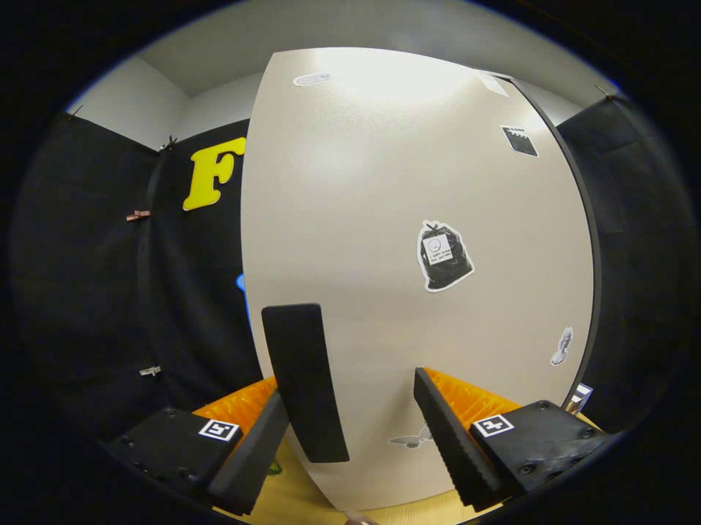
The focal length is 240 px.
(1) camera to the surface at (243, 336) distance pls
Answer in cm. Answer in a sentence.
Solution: The surface at (243, 336) appears at a camera distance of 64.6 cm.
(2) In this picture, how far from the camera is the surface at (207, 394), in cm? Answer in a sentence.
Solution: From the lens, the surface at (207, 394) is about 61.4 cm away.
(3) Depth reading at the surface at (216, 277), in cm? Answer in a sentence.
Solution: The z-distance from the camera to the surface at (216, 277) is 65.4 cm.
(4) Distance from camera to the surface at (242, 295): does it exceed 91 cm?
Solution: No.
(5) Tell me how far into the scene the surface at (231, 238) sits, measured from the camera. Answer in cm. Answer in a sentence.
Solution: The distance from the camera to the surface at (231, 238) comes out to 65.9 cm.
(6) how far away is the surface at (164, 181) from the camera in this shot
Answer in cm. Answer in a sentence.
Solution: Along the camera's viewing axis, the surface at (164, 181) is 65.5 cm out.
